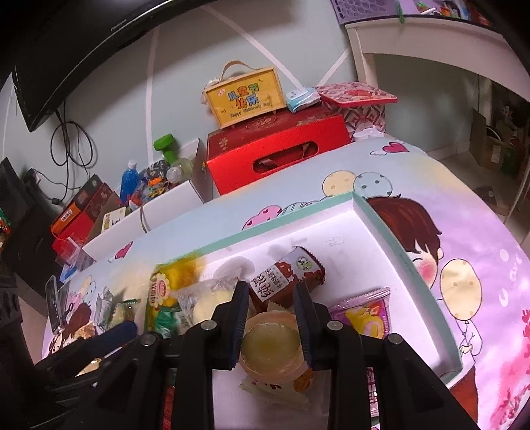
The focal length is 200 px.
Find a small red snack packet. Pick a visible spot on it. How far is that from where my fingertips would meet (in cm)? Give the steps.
Where the fingertips would meet: at (269, 289), depth ≈ 12.9 cm
Small red snack packet: at (275, 284), depth ≈ 18.7 cm
Ahead = object depth - fingertip depth = 18.7 - 12.9 = 5.8 cm
Right of the fingertips ≈ 0.5 cm
Down from the fingertips ≈ 1.1 cm
Distance = √(ahead² + right² + down²) = √(5.8² + 0.5² + 1.1²) = 5.9 cm
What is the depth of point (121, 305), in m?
0.243
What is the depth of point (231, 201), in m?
0.355
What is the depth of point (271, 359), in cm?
9.3
